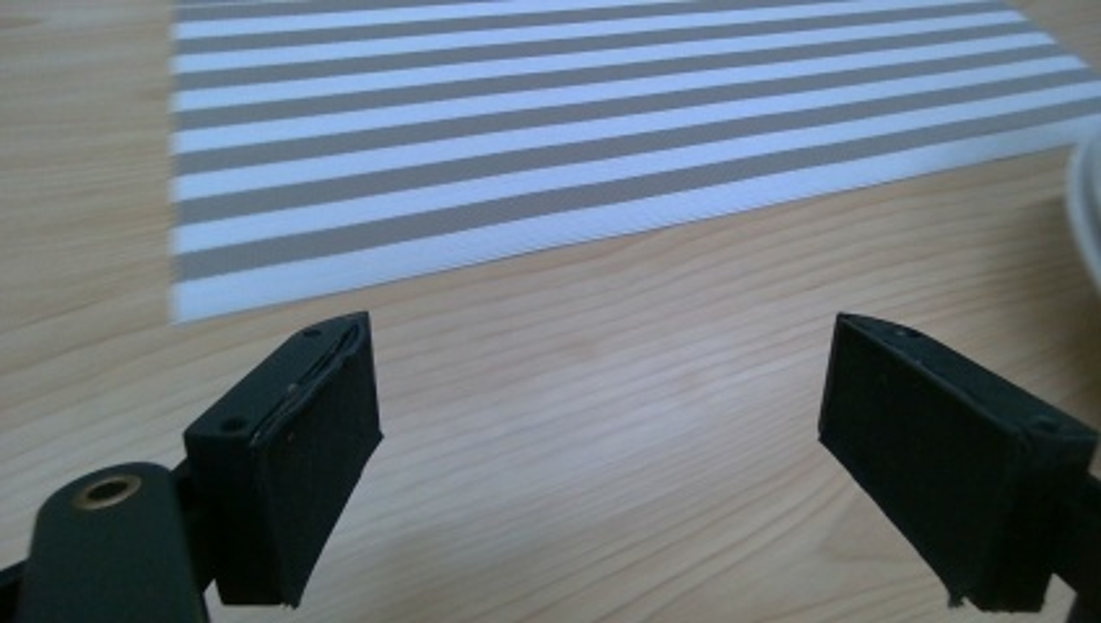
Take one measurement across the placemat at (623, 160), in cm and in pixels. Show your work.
Actual size ~ 33.1 cm
Edges: (175, 160), (980, 160)
Size in pixels = 980 - 175 = 805 px
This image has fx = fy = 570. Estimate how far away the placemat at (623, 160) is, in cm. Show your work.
Distance from the camera = focal length * actual size / size in pixels = 570 * 33.1 / 805 = 23.4 cm
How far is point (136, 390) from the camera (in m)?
0.150
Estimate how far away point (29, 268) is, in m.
0.163
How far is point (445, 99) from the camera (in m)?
0.227
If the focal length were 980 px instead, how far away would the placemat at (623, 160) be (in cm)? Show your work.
Distance from the camera = focal length * actual size / size in pixels = 980 * 33.1 / 805 = 40.3 cm
